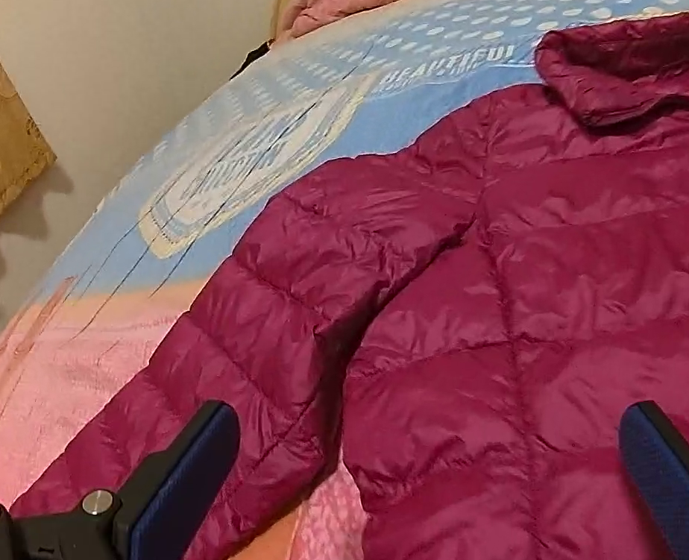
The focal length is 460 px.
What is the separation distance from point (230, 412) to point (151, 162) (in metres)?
0.807

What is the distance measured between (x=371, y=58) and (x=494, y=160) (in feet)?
1.568

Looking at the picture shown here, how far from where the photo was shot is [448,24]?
64.1cm

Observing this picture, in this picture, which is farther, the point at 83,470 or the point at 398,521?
the point at 83,470

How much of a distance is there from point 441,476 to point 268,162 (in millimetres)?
406

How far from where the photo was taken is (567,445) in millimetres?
123

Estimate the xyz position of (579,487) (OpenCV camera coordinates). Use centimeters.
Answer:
(6.6, 6.1, 11.1)

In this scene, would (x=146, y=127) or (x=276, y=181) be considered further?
(x=146, y=127)

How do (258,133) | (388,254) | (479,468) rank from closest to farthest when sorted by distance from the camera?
(479,468), (388,254), (258,133)

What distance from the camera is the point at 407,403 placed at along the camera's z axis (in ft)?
0.525

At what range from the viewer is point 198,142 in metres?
0.712

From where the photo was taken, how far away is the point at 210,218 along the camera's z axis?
17.49 inches

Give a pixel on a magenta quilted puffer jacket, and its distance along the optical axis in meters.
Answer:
(646, 265), 0.150 meters

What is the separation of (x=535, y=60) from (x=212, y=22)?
1.965 m

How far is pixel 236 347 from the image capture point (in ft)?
0.758

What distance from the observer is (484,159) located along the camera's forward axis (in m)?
0.256

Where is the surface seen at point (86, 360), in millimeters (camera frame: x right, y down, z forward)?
(-228, 69, 354)

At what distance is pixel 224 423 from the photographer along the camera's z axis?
10.5cm
